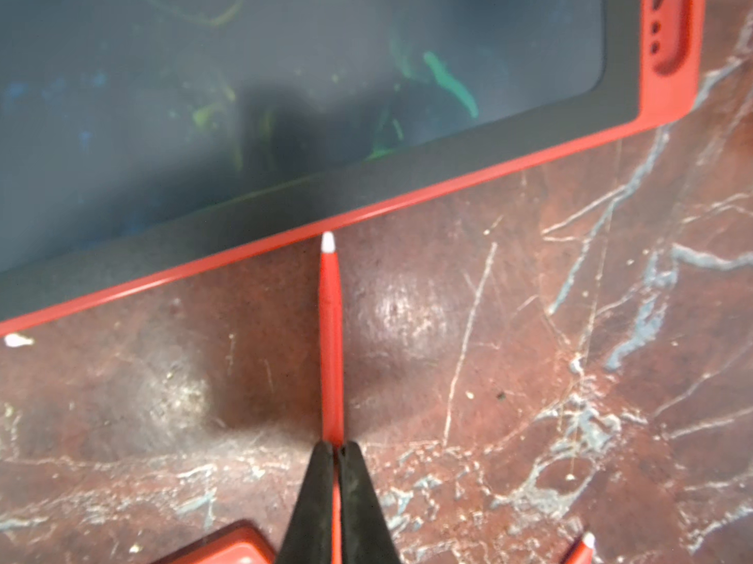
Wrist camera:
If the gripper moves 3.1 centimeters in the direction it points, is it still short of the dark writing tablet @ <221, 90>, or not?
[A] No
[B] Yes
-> A
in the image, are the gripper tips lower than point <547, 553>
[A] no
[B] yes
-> A
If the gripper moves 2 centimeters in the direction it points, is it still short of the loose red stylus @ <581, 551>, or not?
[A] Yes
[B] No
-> B
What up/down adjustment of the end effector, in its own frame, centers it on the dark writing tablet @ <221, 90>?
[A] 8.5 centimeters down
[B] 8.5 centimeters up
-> B
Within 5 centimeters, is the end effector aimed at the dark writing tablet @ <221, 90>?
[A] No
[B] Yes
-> A
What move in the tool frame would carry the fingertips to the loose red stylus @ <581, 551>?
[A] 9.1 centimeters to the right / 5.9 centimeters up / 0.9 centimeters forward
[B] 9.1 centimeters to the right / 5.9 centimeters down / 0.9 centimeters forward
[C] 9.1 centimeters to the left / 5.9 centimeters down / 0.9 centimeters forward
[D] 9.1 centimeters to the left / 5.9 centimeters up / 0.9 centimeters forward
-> B
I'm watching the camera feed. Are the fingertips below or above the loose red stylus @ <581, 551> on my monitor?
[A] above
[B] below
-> A
